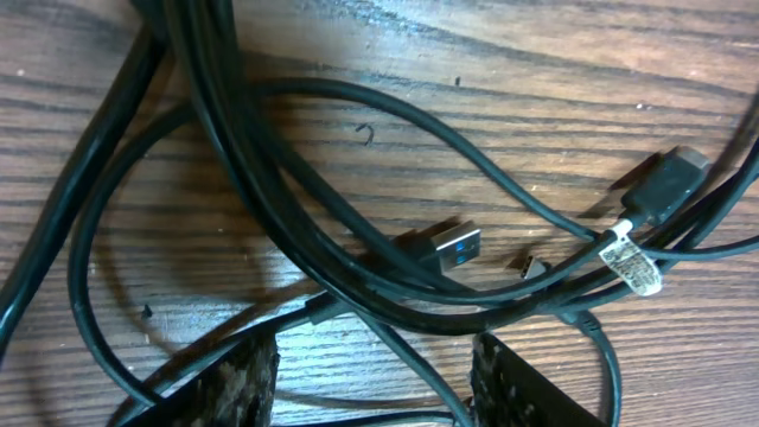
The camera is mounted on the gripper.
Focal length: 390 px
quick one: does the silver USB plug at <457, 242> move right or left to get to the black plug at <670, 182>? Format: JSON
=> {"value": "right"}
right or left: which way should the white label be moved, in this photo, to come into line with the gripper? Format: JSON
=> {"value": "left"}
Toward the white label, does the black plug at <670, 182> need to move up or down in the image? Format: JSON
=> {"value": "down"}
